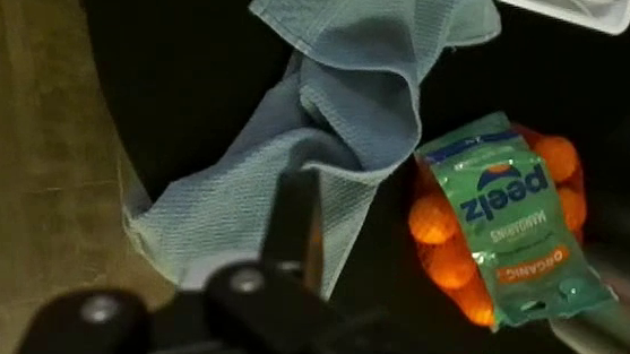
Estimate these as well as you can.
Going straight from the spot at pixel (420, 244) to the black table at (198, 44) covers 0.303 metres.
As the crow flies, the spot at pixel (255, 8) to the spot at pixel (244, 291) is 0.559 metres.
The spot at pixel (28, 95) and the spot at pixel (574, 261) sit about 0.937 metres from each other.
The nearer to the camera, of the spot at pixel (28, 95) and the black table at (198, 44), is the black table at (198, 44).
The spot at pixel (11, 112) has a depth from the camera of 1.355 metres.
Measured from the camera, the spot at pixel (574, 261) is 0.759 metres away.
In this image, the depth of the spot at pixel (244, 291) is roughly 0.115 metres.
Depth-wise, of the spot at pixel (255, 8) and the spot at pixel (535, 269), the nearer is the spot at pixel (255, 8).
